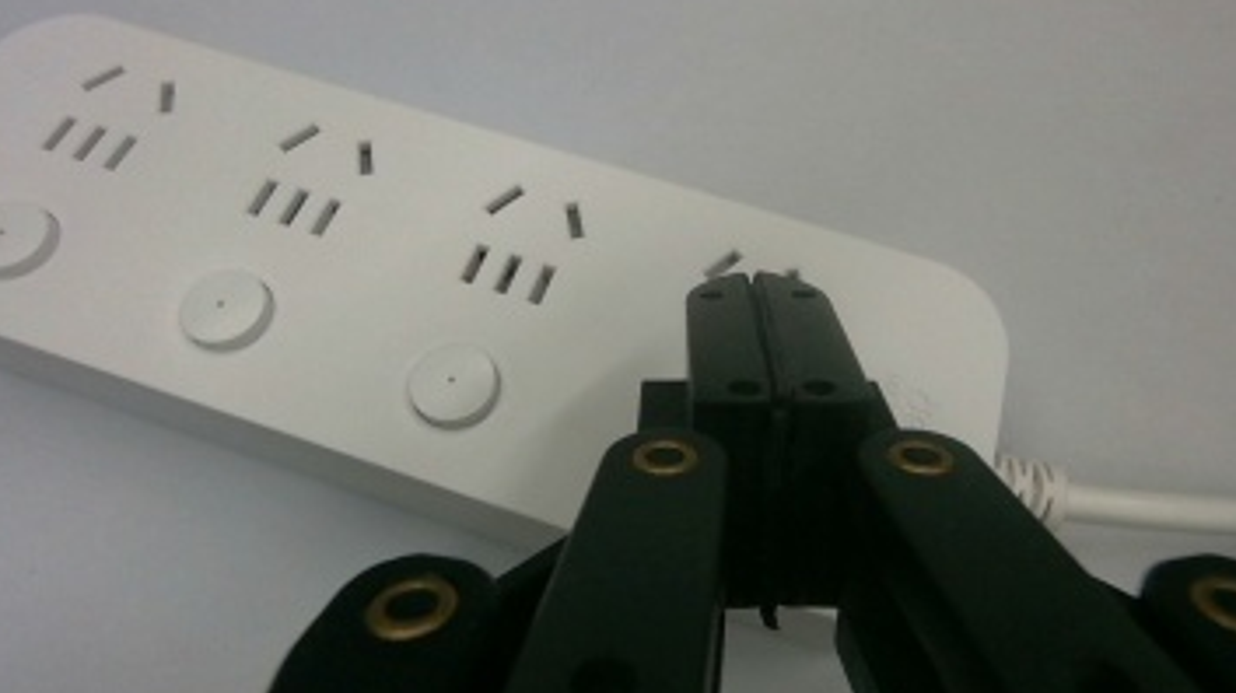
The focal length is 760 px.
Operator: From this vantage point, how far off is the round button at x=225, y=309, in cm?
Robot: 12.9 cm.
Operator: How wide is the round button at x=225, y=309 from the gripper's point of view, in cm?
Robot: 1.5 cm.
